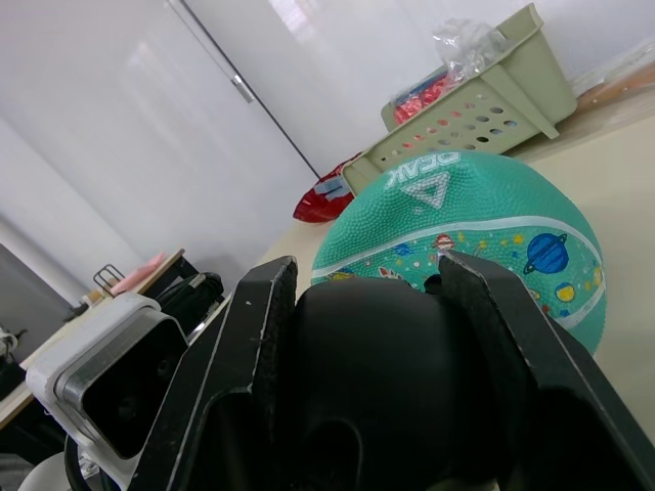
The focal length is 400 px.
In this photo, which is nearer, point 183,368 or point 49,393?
point 183,368

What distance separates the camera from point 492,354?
67 millimetres

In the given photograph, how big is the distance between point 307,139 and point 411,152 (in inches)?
22.54

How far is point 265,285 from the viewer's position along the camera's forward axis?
7.4 cm

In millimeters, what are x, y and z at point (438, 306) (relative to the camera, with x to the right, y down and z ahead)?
(22, 13, 80)

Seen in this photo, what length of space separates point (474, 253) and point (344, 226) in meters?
0.09

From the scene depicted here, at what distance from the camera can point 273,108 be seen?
1.06 meters

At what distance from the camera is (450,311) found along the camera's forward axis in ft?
0.26

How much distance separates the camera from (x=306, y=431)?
63 mm

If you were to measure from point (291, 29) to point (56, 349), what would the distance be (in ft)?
2.99

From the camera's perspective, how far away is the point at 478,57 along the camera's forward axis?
1.679ft

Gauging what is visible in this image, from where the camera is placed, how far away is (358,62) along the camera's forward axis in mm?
851

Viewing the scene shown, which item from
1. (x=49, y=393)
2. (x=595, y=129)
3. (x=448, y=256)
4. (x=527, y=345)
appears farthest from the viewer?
(x=595, y=129)

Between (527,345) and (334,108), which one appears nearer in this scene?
(527,345)

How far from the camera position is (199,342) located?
6.4 cm

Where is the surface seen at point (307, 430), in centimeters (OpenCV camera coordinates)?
(-0.3, 2.9, 6.2)

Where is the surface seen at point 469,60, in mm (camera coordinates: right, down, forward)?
(189, -245, 535)

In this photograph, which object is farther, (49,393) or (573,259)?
(573,259)

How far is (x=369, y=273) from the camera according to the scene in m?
0.26

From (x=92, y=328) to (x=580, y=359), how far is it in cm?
15.5

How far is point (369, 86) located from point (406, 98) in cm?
19.6

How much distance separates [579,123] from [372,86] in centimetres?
49.4

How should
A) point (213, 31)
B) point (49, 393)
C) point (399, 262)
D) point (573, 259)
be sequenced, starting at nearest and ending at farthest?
point (49, 393)
point (573, 259)
point (399, 262)
point (213, 31)
